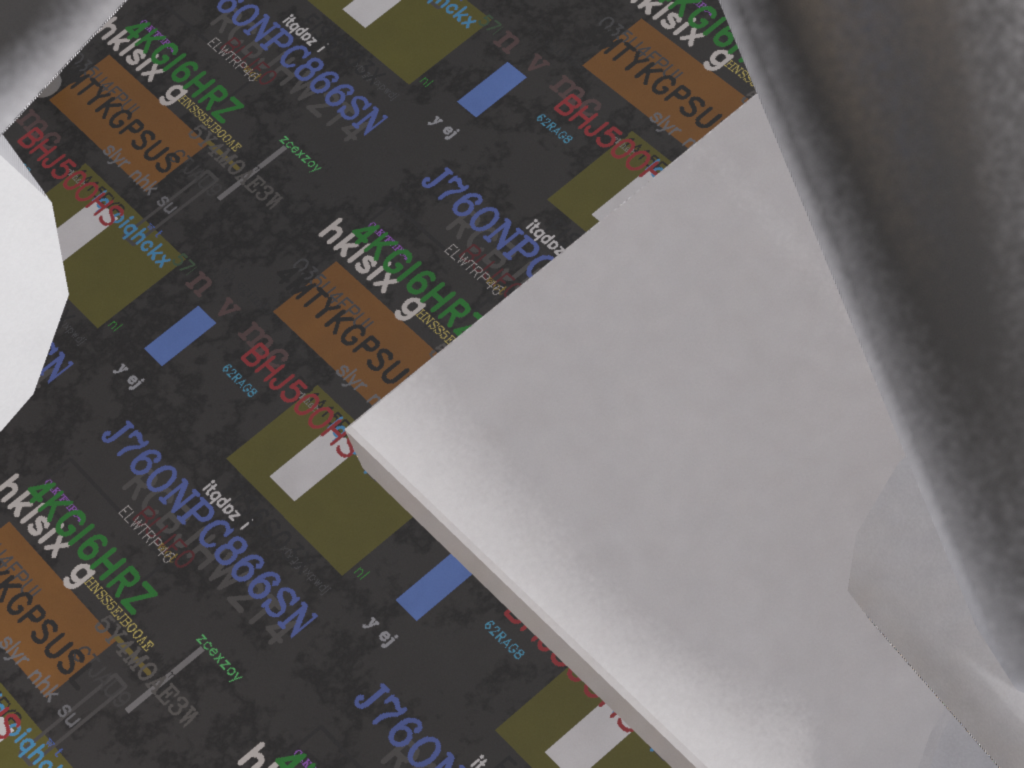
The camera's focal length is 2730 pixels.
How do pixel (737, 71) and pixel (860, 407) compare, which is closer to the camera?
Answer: Pixel (860, 407)
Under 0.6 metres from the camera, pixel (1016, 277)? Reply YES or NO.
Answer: YES
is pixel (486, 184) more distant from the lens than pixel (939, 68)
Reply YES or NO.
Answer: YES
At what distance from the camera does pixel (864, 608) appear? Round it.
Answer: 0.68 metres
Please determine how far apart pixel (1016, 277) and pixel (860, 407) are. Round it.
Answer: 0.43 metres
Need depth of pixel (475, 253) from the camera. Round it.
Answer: 2.06 metres
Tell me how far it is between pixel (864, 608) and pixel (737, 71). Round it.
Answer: 1.47 metres
